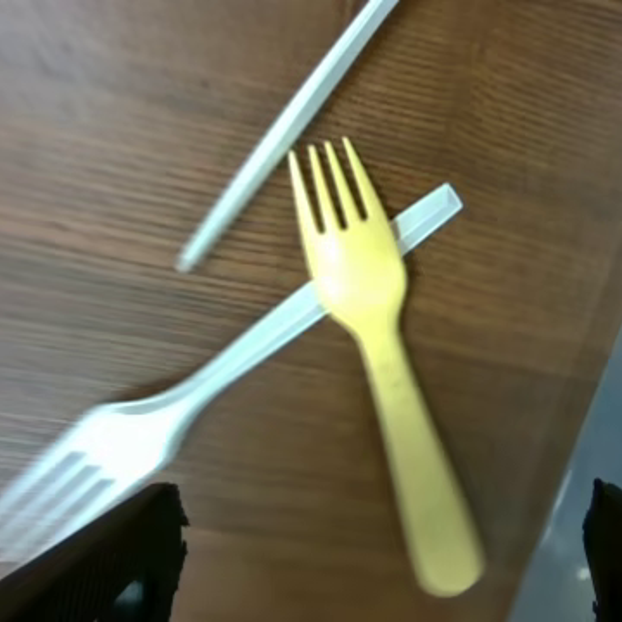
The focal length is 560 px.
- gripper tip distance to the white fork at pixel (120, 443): 4.5 in
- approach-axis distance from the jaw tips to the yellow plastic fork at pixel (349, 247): 3.2 in
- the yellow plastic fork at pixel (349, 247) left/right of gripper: Left
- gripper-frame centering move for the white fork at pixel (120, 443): Left: 3.2 in, down: 1.6 in
